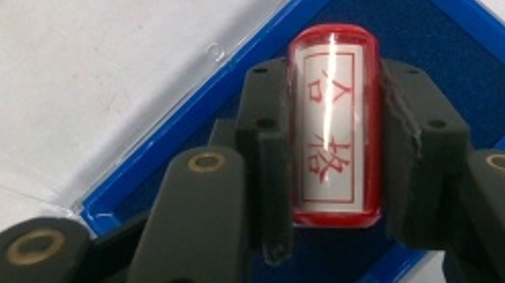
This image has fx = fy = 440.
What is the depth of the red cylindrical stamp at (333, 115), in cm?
10.2
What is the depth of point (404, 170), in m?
0.09
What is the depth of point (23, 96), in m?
0.16
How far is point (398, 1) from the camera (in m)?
0.14
